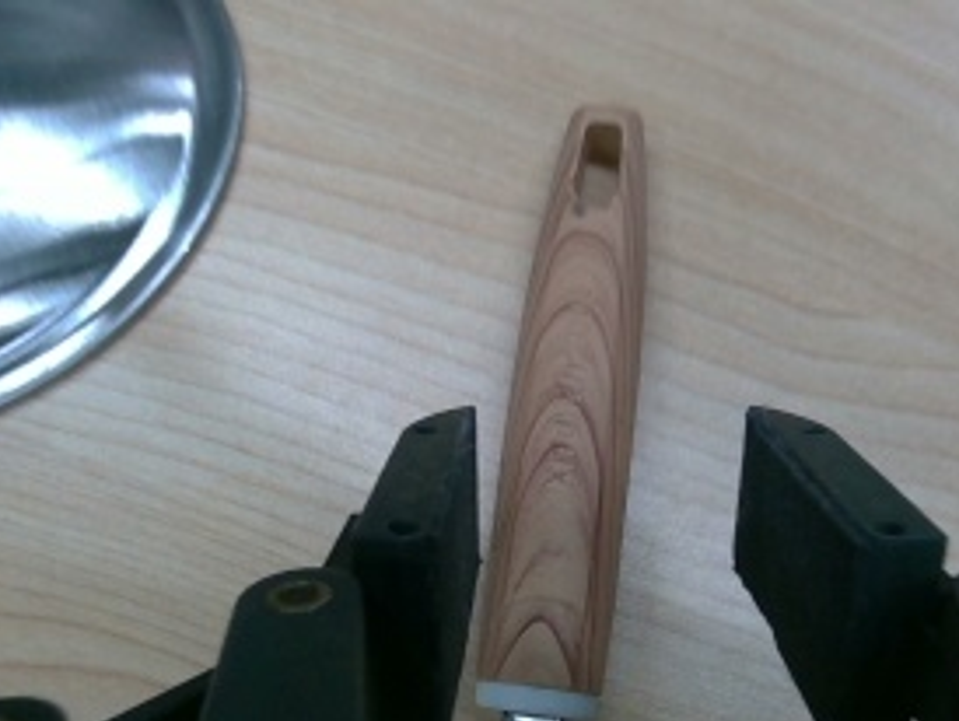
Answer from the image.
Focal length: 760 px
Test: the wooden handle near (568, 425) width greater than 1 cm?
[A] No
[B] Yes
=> B
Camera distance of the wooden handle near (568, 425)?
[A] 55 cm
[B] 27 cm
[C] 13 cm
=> C
